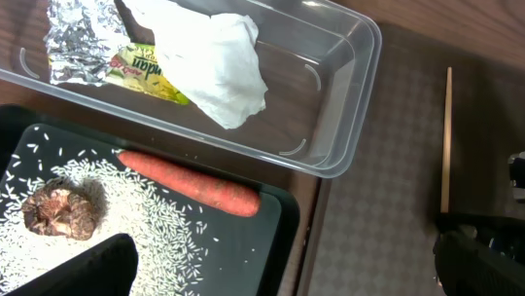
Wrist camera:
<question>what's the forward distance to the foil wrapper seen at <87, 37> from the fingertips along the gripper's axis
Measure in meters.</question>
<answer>Around 0.22 meters forward.</answer>
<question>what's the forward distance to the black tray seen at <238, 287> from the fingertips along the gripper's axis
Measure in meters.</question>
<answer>Around 0.14 meters forward.</answer>
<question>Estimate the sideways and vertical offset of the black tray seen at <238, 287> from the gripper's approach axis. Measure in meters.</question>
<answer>The alignment correction needed for the black tray seen at <238, 287> in the end effector's frame is 0.05 meters to the left and 0.19 meters down.</answer>
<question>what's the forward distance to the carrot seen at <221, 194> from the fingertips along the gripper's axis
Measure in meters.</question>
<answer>Around 0.16 meters forward.</answer>
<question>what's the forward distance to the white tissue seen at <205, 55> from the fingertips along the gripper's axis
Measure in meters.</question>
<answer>Around 0.22 meters forward.</answer>
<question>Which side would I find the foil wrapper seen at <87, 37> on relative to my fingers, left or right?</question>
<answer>Left.</answer>
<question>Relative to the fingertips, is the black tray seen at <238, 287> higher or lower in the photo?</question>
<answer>In the photo, the black tray seen at <238, 287> appears lower than the fingertips.</answer>
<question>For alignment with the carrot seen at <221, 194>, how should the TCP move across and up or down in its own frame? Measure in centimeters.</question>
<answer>To line the gripper up with the carrot seen at <221, 194> in its own frame, it should move 6 centimeters to the left and 10 centimeters down.</answer>
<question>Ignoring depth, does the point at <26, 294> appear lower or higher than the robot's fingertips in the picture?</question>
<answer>The point at <26, 294> is lower in the picture.</answer>
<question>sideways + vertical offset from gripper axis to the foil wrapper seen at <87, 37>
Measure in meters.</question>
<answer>The gripper should go 0.18 meters to the left and 0.03 meters up.</answer>
